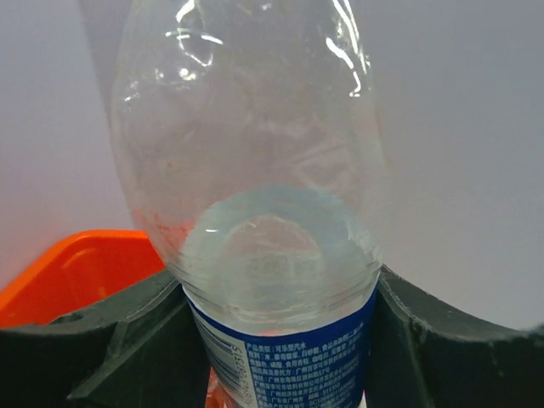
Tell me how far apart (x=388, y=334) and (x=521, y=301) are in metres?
0.682

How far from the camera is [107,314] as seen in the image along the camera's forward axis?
7.8 cm

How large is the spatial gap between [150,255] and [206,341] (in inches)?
18.10

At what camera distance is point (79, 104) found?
0.552m

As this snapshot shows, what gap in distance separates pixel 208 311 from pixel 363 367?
4.7cm

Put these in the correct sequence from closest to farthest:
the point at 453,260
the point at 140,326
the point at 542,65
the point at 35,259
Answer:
the point at 140,326
the point at 542,65
the point at 35,259
the point at 453,260

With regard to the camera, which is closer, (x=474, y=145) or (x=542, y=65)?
(x=542, y=65)

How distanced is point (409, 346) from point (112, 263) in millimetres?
541

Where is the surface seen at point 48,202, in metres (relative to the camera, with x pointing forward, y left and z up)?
(0.504, 0.294, 0.002)

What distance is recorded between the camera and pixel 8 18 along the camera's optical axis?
42.8cm

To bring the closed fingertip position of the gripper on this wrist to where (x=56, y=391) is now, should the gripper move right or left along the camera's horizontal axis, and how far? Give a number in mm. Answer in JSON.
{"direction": "left", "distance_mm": 37}

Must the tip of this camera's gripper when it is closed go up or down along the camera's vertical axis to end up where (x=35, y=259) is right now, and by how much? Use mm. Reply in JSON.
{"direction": "down", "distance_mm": 52}

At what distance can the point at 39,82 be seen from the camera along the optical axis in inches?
18.75

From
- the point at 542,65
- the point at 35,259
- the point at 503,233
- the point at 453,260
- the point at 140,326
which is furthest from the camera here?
the point at 453,260

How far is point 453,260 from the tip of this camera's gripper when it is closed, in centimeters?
54.4

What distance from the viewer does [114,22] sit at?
0.532 m

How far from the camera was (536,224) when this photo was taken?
1.755 ft

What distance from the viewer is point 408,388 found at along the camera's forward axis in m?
0.066

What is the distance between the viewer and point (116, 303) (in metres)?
0.086

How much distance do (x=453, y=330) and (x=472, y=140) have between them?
1.690 ft

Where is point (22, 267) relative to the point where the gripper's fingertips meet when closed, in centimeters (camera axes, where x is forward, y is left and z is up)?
(31.6, 30.9, -5.9)

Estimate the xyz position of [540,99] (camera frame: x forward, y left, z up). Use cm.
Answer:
(45.2, -34.9, 13.6)

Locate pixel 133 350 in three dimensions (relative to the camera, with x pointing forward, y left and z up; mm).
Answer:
(72, 26, -28)

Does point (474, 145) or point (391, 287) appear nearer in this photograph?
point (391, 287)

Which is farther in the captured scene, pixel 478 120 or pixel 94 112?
pixel 94 112

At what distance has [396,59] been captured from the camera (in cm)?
46.6

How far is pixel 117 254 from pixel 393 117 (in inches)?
17.11
